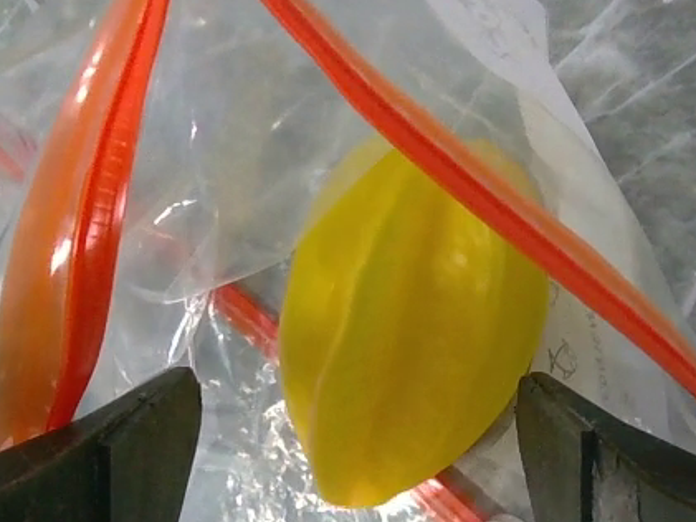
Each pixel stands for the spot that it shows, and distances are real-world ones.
**What's the length of the vector from the spot at pixel <185, 423> to the spot at pixel <232, 422>?**
9.1 cm

**How far is the spot at pixel <35, 398> away from the spot at pixel <662, 179>?**
14.1 cm

**Distance from camera to the spot at pixel <35, 398>: does it exceed 20 cm?**
no

**For the log: distance between the spot at pixel <549, 331> and the spot at pixel <364, 362>?**
5.0 cm

